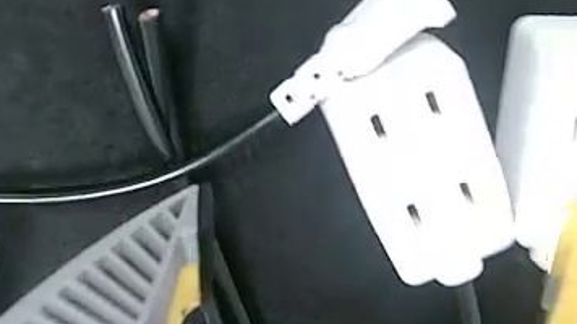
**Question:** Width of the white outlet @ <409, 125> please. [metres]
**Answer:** 0.029 metres

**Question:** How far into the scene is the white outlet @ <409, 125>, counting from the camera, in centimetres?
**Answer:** 14.7 centimetres

